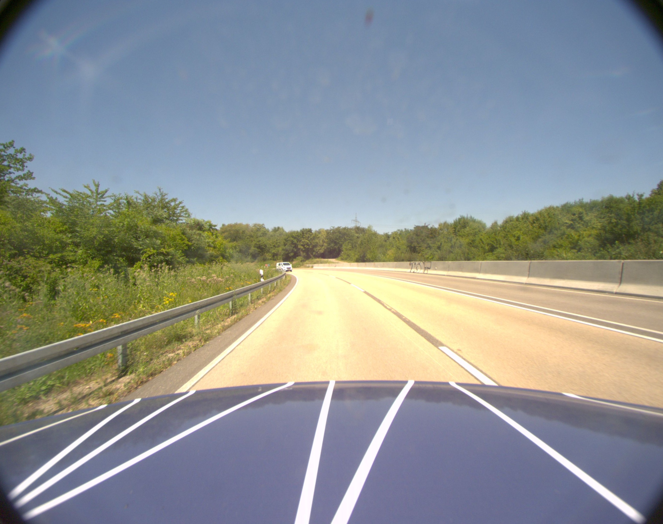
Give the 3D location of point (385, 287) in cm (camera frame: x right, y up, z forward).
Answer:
(305, -135, 1346)

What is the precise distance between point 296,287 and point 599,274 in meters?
14.5

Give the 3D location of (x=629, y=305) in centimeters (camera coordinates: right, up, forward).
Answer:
(874, -122, 686)

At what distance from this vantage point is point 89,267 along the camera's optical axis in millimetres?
10954

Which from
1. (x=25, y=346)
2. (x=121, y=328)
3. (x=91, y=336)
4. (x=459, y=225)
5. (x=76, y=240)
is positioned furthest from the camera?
(x=459, y=225)

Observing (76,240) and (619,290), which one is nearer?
(619,290)

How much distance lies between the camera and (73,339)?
453cm

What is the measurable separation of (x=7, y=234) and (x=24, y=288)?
223 centimetres

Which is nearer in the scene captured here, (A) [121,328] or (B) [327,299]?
(A) [121,328]

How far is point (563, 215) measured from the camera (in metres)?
39.6

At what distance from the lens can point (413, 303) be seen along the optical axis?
862cm

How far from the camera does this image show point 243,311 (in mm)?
8204

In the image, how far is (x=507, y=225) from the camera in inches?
1609

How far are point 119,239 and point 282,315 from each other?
12237mm

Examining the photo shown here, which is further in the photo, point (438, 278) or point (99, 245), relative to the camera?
point (438, 278)

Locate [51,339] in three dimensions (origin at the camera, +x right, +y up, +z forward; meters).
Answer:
(-4.89, -1.30, 4.06)

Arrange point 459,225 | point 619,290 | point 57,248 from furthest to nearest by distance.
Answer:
point 459,225
point 57,248
point 619,290

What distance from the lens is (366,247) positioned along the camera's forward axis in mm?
67535

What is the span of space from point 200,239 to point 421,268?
65.6 ft

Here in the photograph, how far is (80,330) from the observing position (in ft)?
16.4

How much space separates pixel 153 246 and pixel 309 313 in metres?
11.9

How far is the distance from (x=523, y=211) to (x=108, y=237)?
61.5m

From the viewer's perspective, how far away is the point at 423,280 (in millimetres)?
16828
